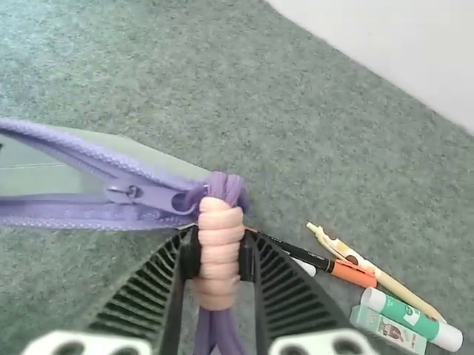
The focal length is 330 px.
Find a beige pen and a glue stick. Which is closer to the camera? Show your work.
Beige pen: pixel (331, 243), depth ≈ 30.2 cm
Glue stick: pixel (441, 334), depth ≈ 27.3 cm
Compare the depths: 27.3 < 30.2
Closer: glue stick
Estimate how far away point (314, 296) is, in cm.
9.3
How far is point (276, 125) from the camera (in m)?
0.362
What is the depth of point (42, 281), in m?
0.264
